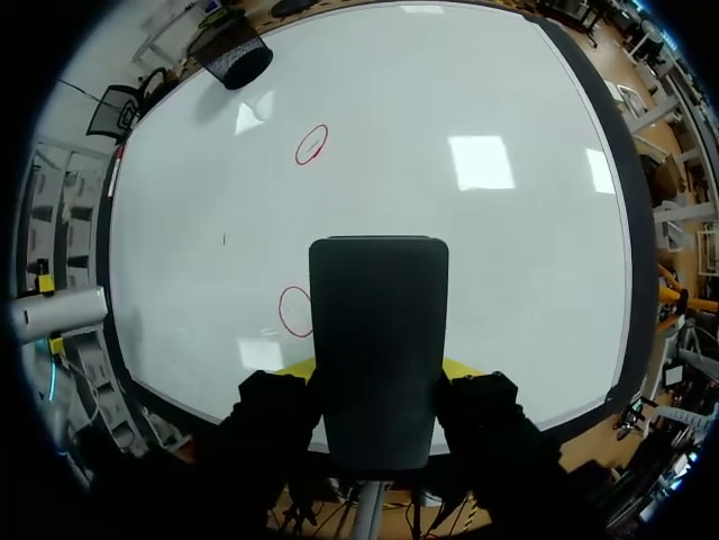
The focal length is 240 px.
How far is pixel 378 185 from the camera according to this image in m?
0.19

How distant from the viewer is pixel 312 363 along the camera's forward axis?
0.10 meters

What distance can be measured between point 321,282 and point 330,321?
0.01m

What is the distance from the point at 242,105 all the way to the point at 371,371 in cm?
31.5

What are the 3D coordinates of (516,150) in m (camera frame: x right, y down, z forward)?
(0.131, -0.110, 0.168)

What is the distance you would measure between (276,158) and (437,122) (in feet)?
0.51

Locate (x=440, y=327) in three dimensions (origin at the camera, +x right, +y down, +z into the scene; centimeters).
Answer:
(2.5, 2.1, 8.3)

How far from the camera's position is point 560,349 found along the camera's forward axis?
6.57 inches

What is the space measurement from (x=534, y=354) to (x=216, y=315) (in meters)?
0.33

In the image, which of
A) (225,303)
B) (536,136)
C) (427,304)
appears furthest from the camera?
(225,303)

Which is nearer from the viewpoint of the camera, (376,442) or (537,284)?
(376,442)

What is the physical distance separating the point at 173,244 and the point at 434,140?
12.81 inches

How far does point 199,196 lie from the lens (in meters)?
0.21

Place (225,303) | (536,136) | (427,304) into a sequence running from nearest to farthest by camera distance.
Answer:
(427,304) → (536,136) → (225,303)

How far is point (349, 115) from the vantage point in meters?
0.19

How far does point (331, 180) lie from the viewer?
0.632ft

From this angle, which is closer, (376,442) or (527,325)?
(376,442)

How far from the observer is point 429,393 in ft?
0.28

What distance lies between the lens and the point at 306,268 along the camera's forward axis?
0.20 meters

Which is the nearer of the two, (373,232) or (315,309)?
(315,309)

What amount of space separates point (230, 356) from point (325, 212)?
0.613ft

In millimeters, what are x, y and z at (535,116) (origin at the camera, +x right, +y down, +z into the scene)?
(166, -158, 161)

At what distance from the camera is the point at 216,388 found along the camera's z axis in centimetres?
22.3
